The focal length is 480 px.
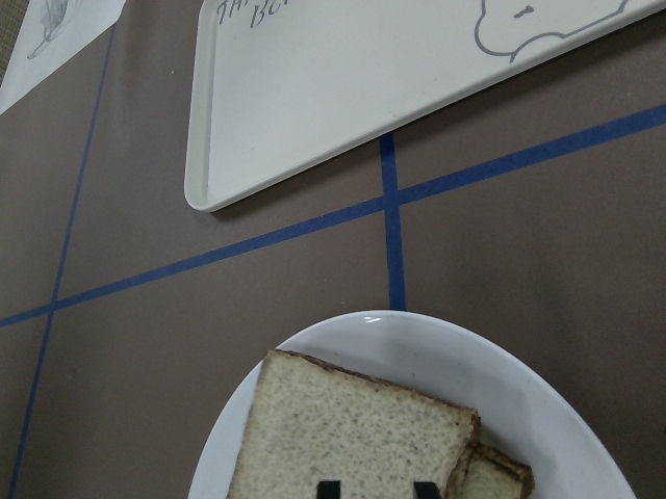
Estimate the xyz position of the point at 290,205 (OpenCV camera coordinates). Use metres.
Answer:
(-0.030, -0.031, 0.344)

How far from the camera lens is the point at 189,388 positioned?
0.346 metres

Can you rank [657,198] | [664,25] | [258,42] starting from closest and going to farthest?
[657,198], [664,25], [258,42]

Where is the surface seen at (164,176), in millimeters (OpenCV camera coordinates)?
(-160, -68, 455)

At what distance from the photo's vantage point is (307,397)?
0.737 feet

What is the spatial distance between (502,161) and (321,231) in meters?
0.122

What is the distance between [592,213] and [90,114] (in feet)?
1.936

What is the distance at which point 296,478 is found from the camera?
214 millimetres

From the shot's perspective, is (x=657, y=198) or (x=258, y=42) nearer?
(x=657, y=198)

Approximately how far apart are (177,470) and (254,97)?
11.58 inches

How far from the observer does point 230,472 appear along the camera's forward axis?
260 mm

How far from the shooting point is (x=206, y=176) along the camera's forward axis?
41.1cm

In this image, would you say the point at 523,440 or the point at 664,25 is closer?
the point at 523,440

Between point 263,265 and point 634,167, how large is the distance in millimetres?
229

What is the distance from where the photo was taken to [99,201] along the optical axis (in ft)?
1.695

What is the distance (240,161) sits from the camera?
0.390 m

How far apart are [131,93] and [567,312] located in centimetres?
52.0

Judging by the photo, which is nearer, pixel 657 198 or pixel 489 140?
pixel 657 198

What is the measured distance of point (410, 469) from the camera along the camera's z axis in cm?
19.3

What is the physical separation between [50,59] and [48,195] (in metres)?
0.646

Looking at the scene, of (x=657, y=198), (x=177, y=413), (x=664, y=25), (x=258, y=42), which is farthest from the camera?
(x=258, y=42)

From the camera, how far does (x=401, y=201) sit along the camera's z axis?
0.953 ft

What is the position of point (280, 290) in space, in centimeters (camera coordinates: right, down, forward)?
(-3.6, 2.9, 32.5)
